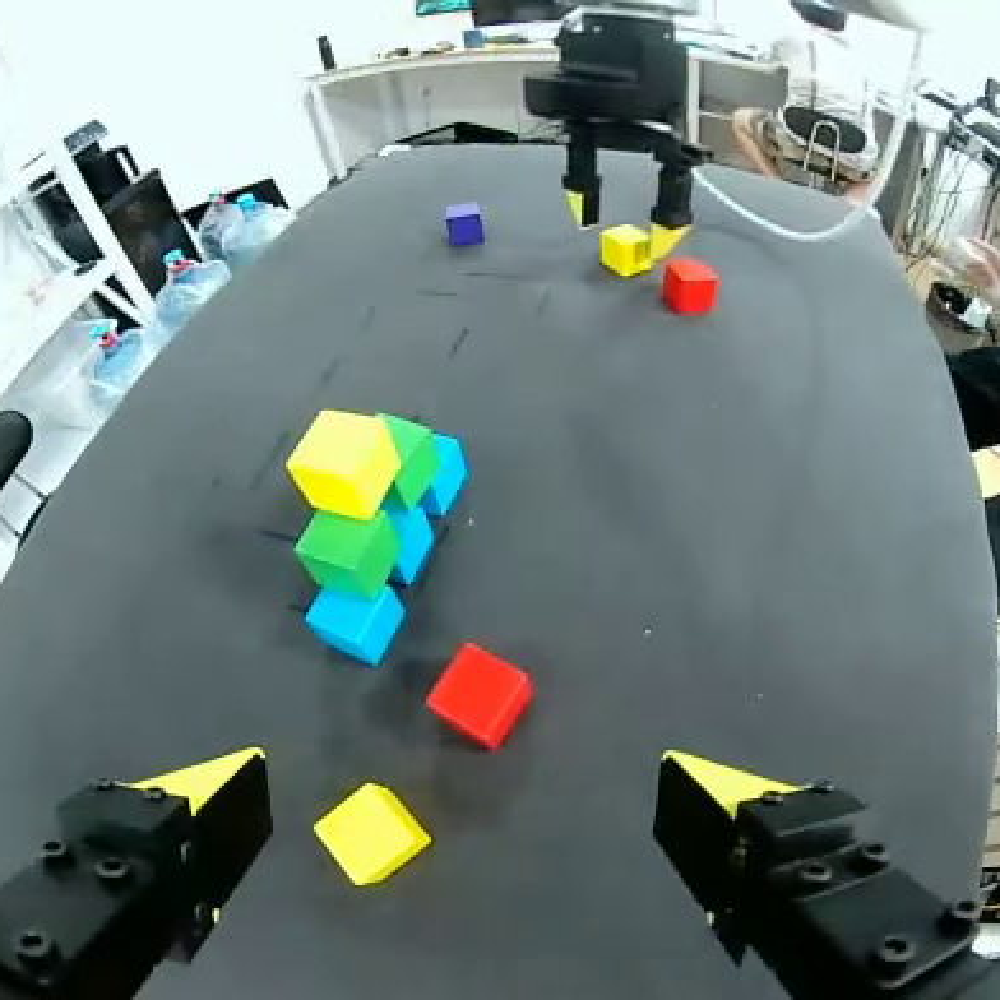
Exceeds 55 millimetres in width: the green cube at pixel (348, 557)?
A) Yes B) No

B

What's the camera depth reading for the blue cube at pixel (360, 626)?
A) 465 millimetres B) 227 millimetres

B

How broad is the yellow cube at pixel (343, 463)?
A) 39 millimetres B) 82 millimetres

A

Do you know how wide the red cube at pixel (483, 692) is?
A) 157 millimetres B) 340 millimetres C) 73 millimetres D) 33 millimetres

D

